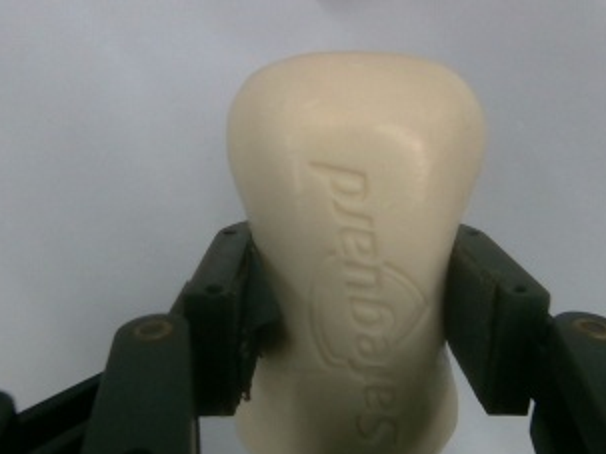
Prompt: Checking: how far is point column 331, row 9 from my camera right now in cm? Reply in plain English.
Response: It's about 16.0 cm away.

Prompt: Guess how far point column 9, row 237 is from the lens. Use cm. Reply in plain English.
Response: It's roughly 16.0 cm from the lens.

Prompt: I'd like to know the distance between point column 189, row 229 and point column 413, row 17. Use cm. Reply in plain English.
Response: Roughly 11.6 cm in a straight line.

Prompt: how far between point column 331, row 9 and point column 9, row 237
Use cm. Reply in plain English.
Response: roughly 14.6 cm

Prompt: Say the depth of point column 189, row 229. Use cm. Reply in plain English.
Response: I'd say 16.3 cm.

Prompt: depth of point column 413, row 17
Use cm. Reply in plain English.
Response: Maybe 16.2 cm.

